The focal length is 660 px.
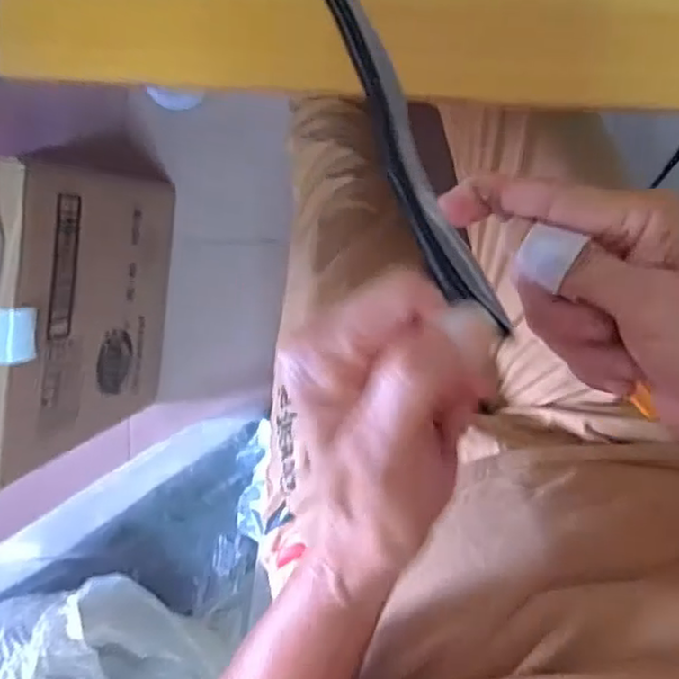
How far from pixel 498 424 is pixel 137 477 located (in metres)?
0.571

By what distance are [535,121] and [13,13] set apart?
0.295 m

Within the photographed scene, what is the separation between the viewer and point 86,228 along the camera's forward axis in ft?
2.205

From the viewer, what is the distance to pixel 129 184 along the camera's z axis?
754 mm

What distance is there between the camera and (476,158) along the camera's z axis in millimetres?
455

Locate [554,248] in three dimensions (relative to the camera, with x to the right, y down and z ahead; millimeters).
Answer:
(73, -31, 212)

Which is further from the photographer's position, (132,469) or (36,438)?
(132,469)

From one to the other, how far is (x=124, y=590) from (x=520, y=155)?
1.980 feet

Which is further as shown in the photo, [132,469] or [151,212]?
[132,469]

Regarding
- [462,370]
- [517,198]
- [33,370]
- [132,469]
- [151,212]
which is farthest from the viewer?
[132,469]

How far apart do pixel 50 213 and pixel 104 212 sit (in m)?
0.087

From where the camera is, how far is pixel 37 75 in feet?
1.124

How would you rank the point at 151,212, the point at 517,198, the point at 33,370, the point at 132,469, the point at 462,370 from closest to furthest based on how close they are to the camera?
the point at 462,370 → the point at 517,198 → the point at 33,370 → the point at 151,212 → the point at 132,469

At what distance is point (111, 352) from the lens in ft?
2.464

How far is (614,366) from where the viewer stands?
0.226 metres

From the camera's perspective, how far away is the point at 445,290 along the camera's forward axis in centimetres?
18.3

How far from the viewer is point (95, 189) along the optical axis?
0.675 meters

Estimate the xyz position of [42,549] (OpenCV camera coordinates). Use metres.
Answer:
(-0.329, 0.234, 0.841)

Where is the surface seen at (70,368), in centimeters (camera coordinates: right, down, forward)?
(-25.1, 2.4, 68.8)

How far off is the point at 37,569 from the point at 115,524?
3.49 inches

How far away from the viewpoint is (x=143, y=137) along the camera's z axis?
86.5cm

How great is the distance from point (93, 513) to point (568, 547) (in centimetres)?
66.5

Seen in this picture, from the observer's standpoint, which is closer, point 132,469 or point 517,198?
point 517,198
